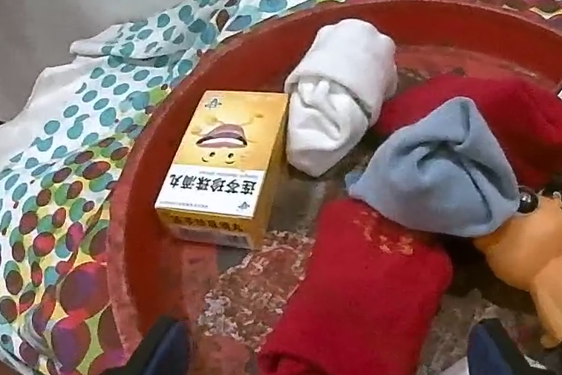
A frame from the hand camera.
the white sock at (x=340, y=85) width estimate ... 5.1 cm.
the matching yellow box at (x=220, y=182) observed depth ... 21.1 cm.
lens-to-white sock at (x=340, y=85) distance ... 22.8 cm.
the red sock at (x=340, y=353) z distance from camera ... 14.2 cm.
